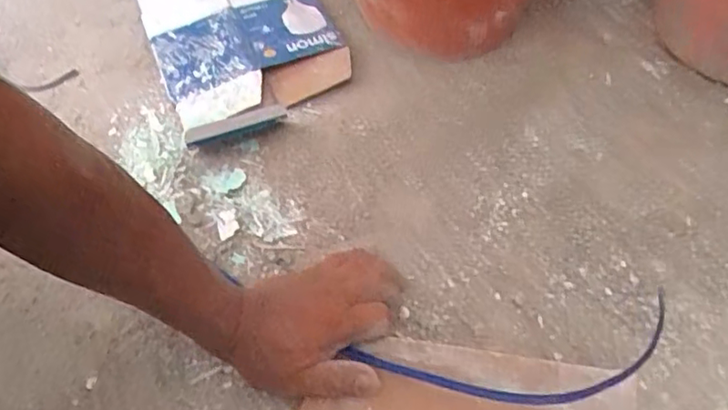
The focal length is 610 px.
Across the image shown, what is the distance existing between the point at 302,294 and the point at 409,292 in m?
0.095

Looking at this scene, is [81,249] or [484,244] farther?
[484,244]

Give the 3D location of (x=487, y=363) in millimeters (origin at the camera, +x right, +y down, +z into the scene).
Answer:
(92, 117, 454)

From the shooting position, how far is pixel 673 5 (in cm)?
62.6

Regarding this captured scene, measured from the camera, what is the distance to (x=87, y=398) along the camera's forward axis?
501 mm

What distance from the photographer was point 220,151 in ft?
2.035

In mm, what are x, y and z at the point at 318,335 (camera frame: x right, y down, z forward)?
(-33, 97, 465)

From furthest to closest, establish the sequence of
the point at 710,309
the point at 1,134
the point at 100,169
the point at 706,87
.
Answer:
the point at 706,87 → the point at 710,309 → the point at 100,169 → the point at 1,134

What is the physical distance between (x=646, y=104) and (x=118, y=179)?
0.520 m

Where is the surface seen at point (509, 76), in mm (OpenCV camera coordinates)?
(164, -144, 674)

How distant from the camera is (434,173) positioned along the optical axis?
60.2 cm

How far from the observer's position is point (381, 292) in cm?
48.9

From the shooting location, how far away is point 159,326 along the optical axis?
527 mm

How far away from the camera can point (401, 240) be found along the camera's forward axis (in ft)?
1.836

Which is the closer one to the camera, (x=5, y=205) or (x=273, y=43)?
(x=5, y=205)

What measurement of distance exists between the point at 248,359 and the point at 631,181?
15.13 inches

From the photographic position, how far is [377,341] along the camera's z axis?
18.80 inches

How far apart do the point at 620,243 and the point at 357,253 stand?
0.778 ft

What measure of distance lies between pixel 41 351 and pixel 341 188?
11.39 inches

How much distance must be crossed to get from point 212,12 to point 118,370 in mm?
419

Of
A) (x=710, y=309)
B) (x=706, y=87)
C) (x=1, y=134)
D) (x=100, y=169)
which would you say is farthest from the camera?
(x=706, y=87)

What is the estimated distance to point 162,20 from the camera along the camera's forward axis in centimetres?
72.0

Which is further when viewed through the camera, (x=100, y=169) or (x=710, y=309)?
(x=710, y=309)
